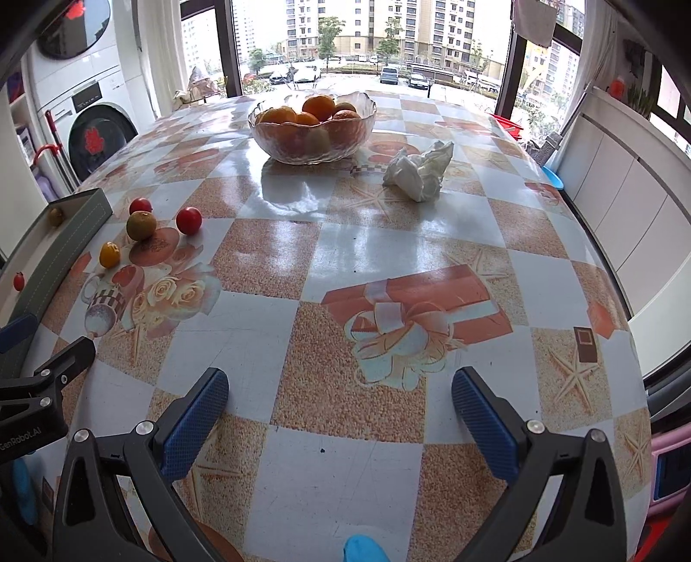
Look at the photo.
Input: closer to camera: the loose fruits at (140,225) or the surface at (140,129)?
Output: loose fruits at (140,225)
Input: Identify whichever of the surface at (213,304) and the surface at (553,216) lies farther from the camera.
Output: surface at (553,216)
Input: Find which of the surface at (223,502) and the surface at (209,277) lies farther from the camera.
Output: surface at (209,277)
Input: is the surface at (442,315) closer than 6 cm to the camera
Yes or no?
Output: no
